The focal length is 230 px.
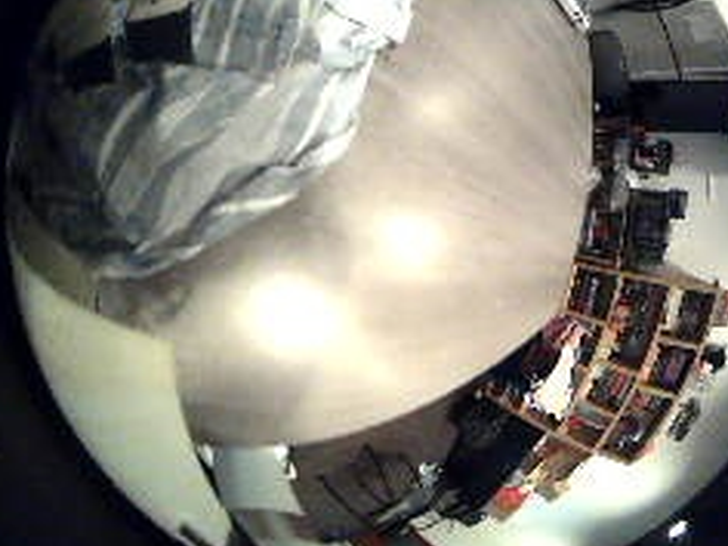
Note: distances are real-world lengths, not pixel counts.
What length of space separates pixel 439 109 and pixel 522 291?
0.274 meters

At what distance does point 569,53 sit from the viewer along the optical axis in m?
0.187

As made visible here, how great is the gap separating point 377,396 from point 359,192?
7.36 inches

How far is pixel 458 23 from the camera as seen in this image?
0.115 m

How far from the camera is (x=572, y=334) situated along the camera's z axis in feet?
3.281

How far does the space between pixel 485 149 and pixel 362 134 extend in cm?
13.0

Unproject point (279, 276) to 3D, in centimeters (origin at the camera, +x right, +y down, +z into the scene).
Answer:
(-5.2, 0.4, 14.8)

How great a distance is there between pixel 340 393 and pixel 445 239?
0.529 ft

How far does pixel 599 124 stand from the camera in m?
0.894

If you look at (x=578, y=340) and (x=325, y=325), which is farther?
(x=578, y=340)

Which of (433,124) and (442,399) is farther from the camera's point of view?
(442,399)

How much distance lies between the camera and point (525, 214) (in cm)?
23.7

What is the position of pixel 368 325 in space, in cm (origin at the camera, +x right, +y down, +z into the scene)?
(0.3, 4.1, 18.8)

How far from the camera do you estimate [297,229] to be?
14.2 cm

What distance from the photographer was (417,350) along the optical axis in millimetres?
223

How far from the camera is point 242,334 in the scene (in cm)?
15.2

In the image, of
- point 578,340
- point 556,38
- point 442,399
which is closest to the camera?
point 556,38

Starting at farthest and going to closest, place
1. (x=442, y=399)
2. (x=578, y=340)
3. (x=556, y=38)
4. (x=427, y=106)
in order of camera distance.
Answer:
(x=442, y=399), (x=578, y=340), (x=556, y=38), (x=427, y=106)

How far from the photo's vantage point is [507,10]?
0.119 metres

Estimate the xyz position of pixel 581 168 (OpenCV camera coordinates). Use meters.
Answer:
(0.432, -0.181, 0.297)

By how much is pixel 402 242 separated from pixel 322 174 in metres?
0.077

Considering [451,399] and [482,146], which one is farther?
[451,399]

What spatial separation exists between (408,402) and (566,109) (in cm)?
49.8
